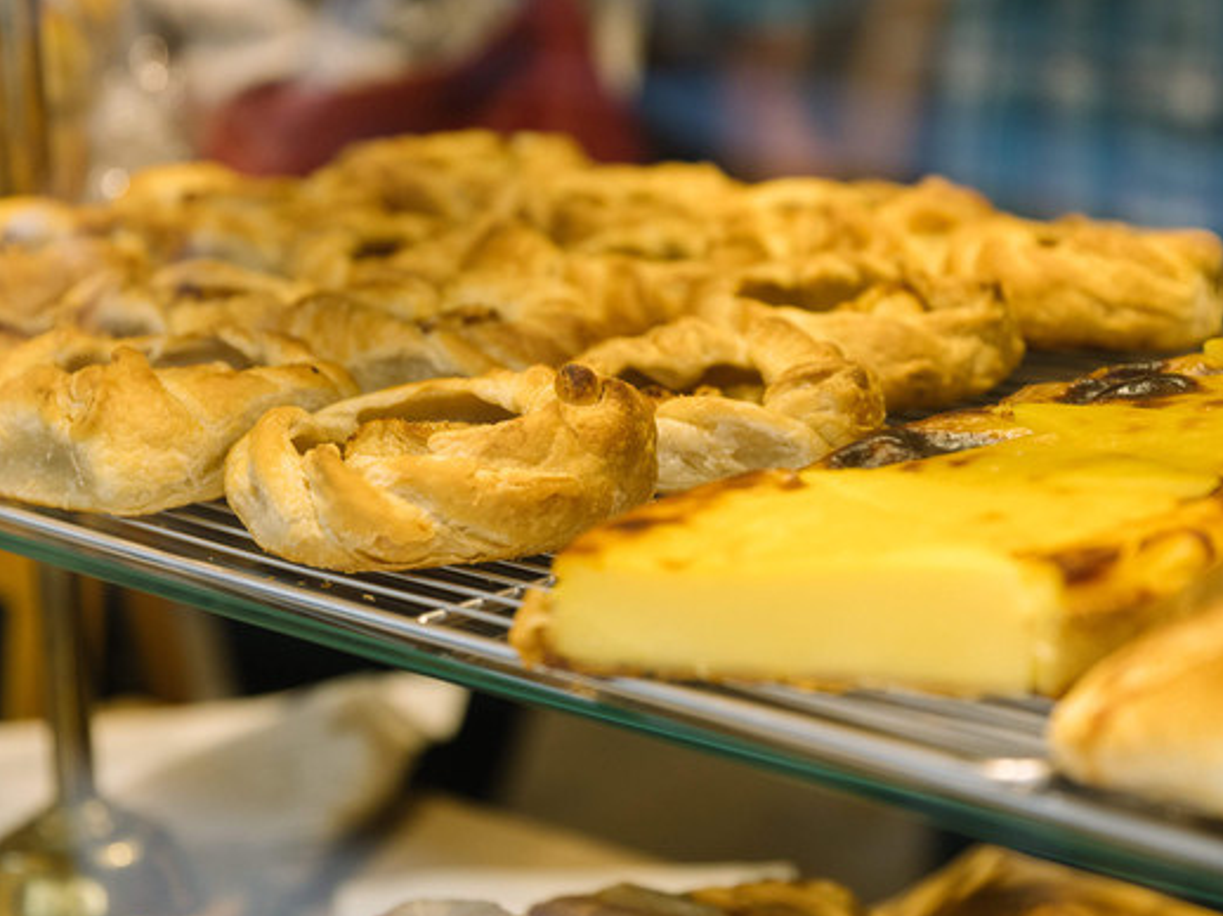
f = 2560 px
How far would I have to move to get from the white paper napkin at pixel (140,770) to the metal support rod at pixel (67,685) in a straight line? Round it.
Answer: about 0.11 meters
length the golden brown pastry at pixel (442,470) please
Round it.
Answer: about 0.09 meters
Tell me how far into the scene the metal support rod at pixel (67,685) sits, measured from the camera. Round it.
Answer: about 0.79 meters
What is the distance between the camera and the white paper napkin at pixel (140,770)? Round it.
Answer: about 0.89 meters
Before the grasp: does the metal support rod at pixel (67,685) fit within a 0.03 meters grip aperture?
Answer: yep
